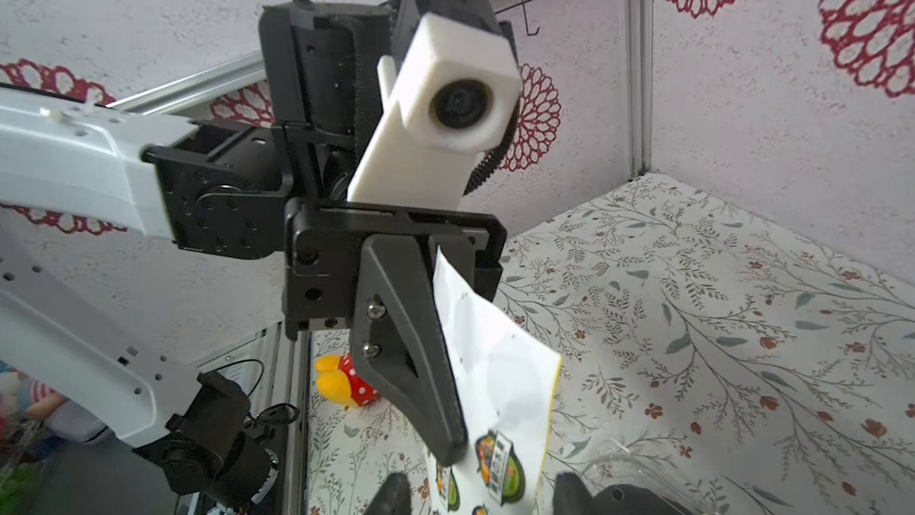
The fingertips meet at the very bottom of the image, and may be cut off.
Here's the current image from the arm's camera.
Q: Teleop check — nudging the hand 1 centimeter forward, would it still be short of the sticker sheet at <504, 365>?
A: Yes.
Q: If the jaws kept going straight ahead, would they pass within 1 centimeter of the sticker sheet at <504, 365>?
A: No.
